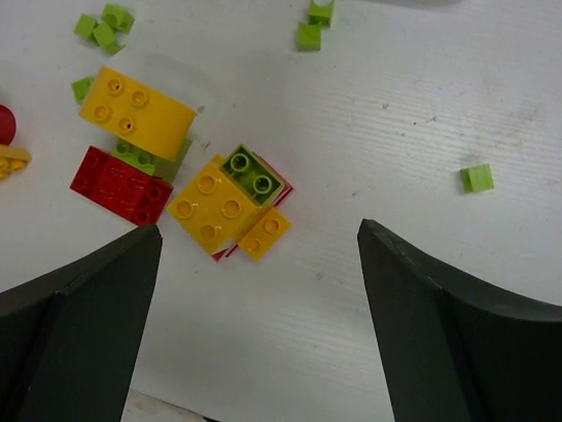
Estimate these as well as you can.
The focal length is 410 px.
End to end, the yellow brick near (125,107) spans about 5.7cm.
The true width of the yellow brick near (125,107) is 3.1cm.
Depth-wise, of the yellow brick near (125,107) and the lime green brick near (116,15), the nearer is the yellow brick.
